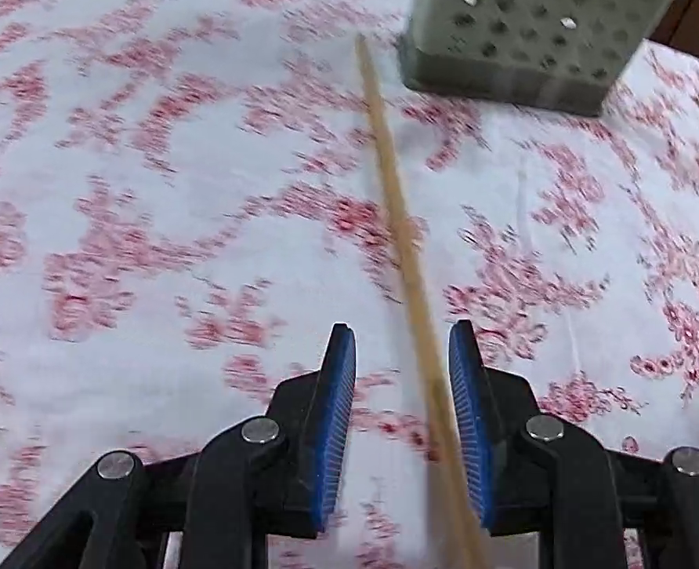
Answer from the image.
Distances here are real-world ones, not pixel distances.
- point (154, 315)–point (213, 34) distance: 171 millimeters
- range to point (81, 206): 172 millimeters
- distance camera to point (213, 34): 239 millimeters
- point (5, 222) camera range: 162 millimeters
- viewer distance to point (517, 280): 183 millimeters
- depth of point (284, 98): 220 millimeters
